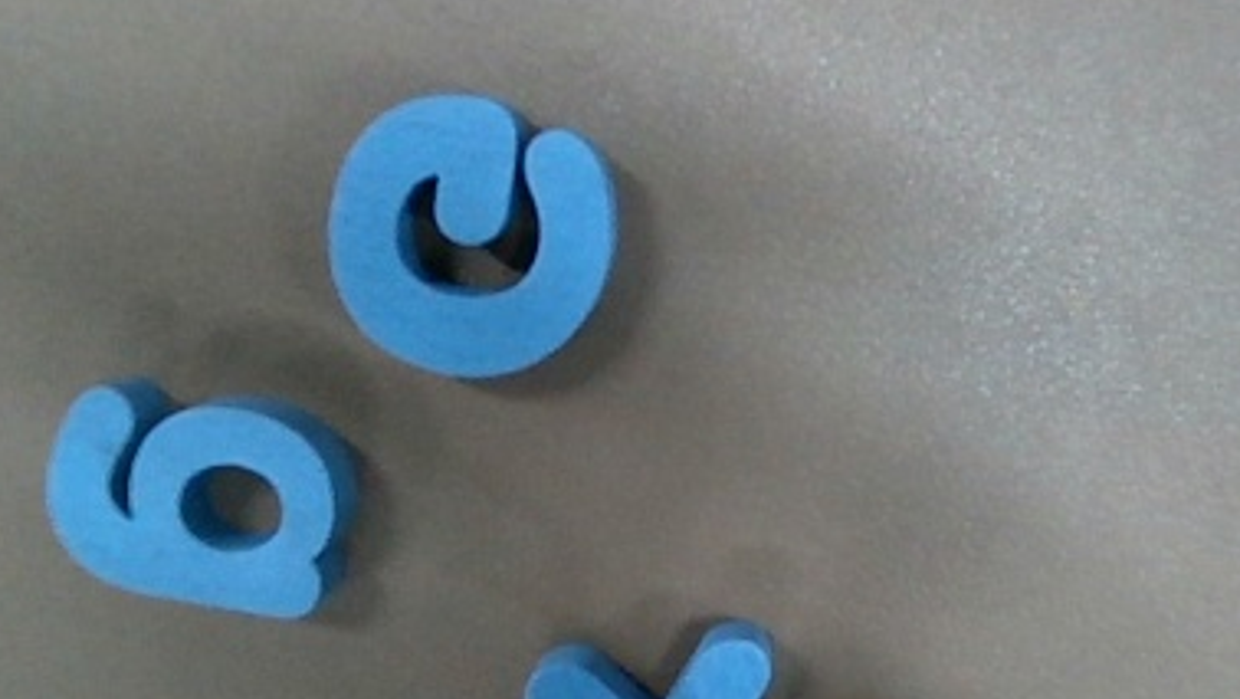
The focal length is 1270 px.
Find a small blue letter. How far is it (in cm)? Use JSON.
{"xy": [136, 516], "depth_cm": 14.3}
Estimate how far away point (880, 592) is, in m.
0.154
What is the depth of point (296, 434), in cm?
14.3
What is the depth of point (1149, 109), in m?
0.149
